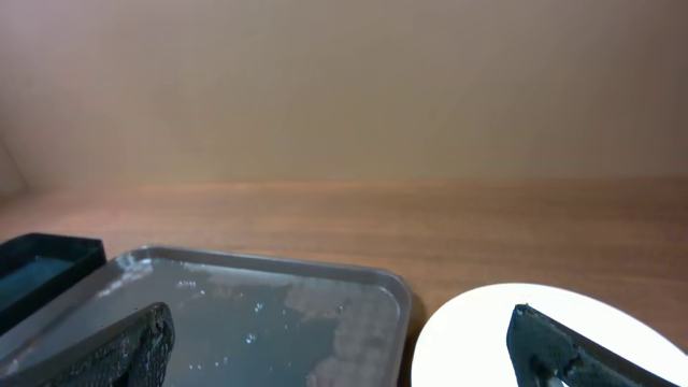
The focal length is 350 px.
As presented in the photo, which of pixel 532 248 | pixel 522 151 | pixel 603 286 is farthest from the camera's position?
pixel 522 151

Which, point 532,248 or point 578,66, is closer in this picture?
point 532,248

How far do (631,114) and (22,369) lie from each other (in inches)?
30.92

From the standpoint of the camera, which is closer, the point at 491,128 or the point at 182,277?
the point at 182,277

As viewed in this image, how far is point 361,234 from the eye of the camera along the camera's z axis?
18.70 inches

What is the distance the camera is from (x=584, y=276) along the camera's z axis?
13.88 inches

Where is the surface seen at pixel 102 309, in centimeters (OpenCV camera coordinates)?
(-27.3, 13.4, 39.6)

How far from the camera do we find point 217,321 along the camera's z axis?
356 mm

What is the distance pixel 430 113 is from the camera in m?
0.555

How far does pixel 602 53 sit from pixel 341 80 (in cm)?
36.5

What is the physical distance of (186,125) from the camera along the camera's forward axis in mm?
677

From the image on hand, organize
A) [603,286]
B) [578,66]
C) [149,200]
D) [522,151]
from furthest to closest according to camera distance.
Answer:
1. [149,200]
2. [522,151]
3. [578,66]
4. [603,286]

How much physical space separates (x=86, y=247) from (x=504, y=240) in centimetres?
54.4

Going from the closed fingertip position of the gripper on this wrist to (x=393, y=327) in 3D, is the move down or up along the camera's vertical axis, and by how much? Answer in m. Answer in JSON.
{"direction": "down", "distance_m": 0.090}

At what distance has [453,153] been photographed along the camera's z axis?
57.6 centimetres

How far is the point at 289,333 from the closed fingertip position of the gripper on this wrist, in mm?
260

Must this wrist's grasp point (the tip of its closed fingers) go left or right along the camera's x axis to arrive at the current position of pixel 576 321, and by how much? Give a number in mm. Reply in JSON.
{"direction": "right", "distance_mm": 185}

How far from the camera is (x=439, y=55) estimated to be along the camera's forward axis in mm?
512

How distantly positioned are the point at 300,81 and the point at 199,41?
0.618 ft

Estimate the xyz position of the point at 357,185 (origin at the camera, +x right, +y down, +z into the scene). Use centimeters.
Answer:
(3.0, -1.2, 62.3)

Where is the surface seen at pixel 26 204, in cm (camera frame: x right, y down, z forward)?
(-67.9, 2.7, 74.6)

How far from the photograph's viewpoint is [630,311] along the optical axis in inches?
12.10

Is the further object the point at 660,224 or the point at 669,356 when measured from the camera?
the point at 660,224

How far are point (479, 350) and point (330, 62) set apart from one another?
0.451 m

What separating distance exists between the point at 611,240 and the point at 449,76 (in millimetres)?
300

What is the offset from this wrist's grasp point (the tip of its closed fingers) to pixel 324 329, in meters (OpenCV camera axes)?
(-0.016, 0.095, 0.234)

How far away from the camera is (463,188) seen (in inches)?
22.04
